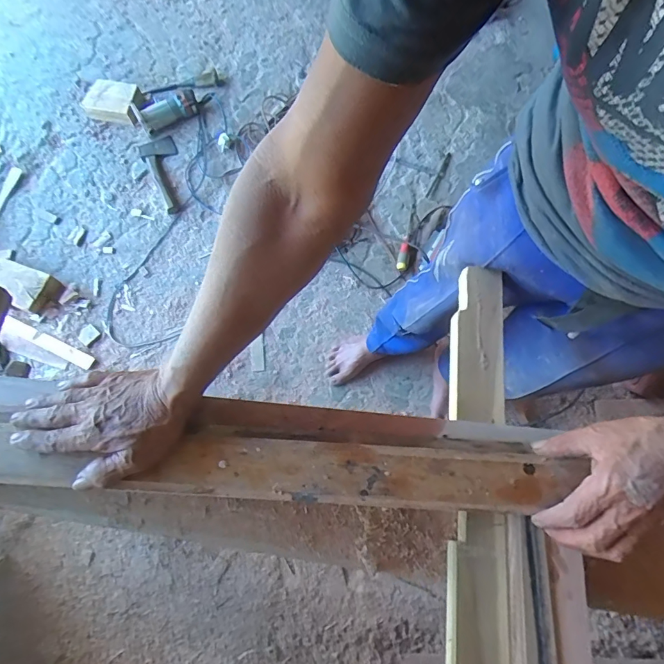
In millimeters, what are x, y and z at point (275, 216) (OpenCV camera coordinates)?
(-40, -83, 311)

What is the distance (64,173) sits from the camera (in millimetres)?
1383

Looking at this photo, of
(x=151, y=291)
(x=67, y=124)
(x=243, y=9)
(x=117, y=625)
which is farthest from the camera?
(x=243, y=9)

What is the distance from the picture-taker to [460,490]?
16.47 inches

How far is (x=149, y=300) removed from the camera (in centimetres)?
127.9

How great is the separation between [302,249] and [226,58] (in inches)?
60.69

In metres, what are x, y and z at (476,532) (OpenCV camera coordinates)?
(0.148, 0.206, 0.444)

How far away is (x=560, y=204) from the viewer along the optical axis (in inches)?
14.91

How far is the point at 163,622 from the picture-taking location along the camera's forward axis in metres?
1.014

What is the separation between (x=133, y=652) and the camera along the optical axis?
1.001 meters

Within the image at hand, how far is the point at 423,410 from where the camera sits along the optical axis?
3.899 feet

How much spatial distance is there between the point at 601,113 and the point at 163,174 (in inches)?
53.70

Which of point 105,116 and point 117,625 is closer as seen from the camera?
point 117,625

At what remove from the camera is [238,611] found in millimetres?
1011

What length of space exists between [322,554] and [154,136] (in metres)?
1.394

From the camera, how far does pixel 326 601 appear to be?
1.005m

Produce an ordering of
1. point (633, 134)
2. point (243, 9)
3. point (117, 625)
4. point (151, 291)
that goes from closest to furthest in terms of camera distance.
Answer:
1. point (633, 134)
2. point (117, 625)
3. point (151, 291)
4. point (243, 9)

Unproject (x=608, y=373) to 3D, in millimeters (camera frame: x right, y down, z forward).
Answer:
(373, 57, 583)

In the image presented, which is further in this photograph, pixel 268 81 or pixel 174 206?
pixel 268 81

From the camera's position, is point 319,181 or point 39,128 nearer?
point 319,181

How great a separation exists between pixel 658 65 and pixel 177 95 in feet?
4.910

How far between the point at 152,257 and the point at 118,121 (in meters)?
0.488

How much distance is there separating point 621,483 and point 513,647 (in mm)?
183
